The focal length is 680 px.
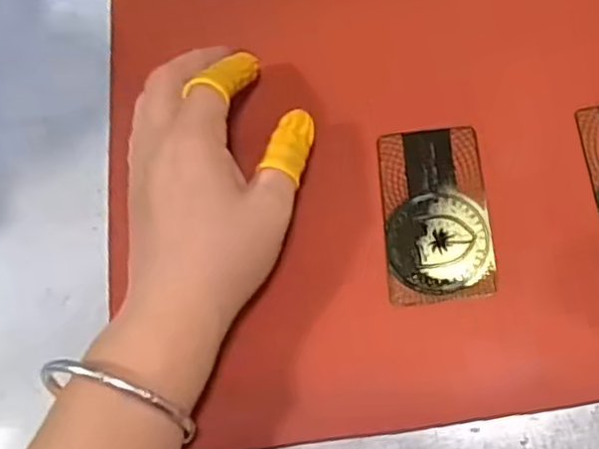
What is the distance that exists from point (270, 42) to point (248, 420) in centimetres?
19.0

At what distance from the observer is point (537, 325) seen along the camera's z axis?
27.6 centimetres

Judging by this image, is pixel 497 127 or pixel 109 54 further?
pixel 109 54

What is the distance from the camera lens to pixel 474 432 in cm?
28.4

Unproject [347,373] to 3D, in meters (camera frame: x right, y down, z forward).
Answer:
(0.022, 0.063, 0.291)

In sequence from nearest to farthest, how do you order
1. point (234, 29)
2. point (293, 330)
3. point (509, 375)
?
point (509, 375) < point (293, 330) < point (234, 29)

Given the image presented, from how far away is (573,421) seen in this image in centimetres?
27.5

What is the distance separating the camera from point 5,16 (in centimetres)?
41.1

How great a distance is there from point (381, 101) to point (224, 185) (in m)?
0.100

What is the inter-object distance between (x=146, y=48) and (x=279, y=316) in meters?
0.164

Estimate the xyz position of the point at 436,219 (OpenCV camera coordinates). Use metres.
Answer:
(0.065, -0.002, 0.312)

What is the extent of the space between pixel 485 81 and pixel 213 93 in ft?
0.445

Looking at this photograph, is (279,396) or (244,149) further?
(244,149)

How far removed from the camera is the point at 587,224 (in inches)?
11.49

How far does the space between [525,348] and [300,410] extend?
0.099 m

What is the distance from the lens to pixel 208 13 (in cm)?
37.6

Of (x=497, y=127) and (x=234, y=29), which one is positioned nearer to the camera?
(x=497, y=127)

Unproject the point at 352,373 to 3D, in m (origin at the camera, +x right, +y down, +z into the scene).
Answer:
(0.024, 0.063, 0.290)

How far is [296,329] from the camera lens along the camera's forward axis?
0.987ft

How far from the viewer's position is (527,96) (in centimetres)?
32.5

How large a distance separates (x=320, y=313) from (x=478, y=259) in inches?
2.95

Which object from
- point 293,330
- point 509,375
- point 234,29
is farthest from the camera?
point 234,29

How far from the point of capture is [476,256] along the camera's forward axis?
30.0 cm
